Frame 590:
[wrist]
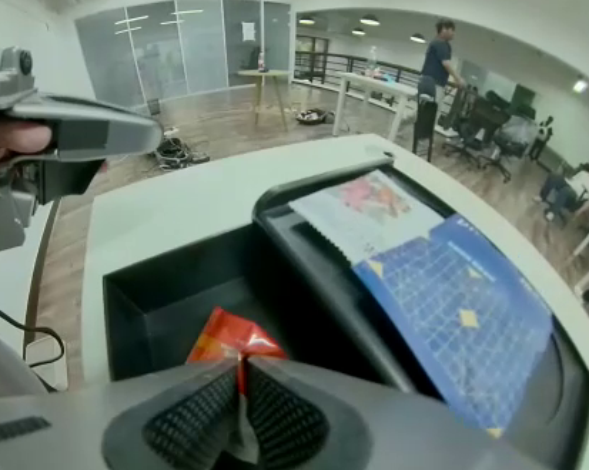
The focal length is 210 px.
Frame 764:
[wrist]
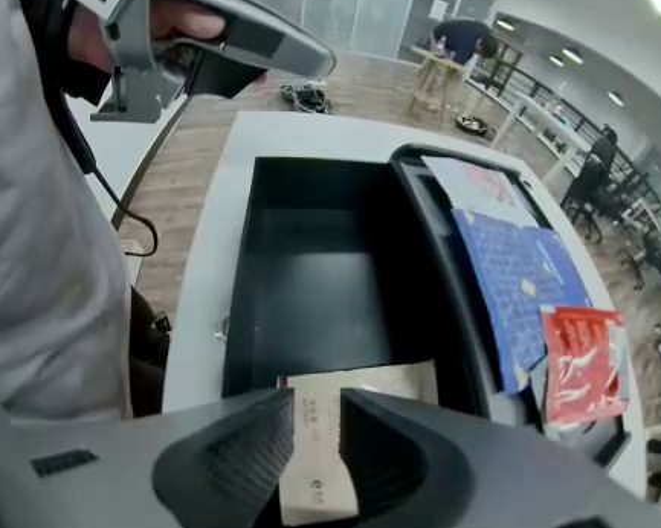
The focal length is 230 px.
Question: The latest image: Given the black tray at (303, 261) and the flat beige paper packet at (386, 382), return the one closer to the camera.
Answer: The flat beige paper packet

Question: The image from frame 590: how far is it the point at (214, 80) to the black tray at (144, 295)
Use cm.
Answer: 534.6 cm

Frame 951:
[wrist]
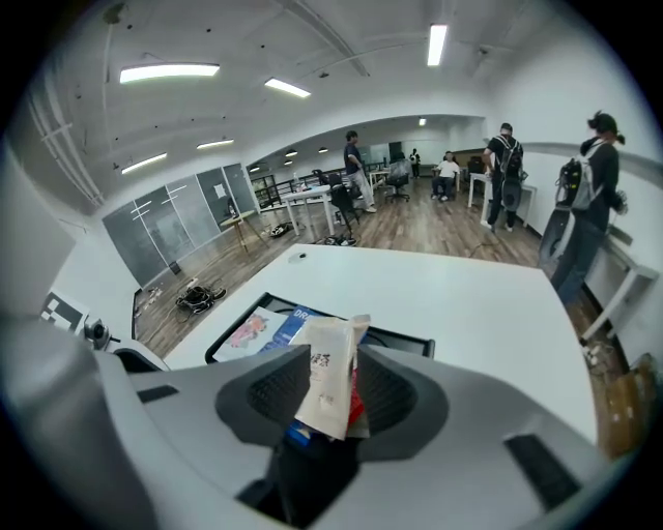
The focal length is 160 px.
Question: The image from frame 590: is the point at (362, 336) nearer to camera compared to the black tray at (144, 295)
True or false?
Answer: True

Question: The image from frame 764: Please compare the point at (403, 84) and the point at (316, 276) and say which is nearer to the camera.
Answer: The point at (316, 276)

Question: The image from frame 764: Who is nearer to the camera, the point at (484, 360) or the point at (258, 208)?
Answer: The point at (484, 360)

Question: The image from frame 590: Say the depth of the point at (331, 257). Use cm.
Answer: 11.3 cm

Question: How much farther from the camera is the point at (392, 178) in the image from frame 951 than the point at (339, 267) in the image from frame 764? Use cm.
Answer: 310.6 cm

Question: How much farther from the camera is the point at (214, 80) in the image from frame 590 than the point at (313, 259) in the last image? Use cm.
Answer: 345.5 cm

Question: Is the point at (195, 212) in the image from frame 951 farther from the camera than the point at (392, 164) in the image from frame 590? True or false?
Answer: True

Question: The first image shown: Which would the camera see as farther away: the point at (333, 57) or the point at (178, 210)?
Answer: The point at (333, 57)

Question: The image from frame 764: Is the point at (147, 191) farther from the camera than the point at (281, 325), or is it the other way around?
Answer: The point at (147, 191)

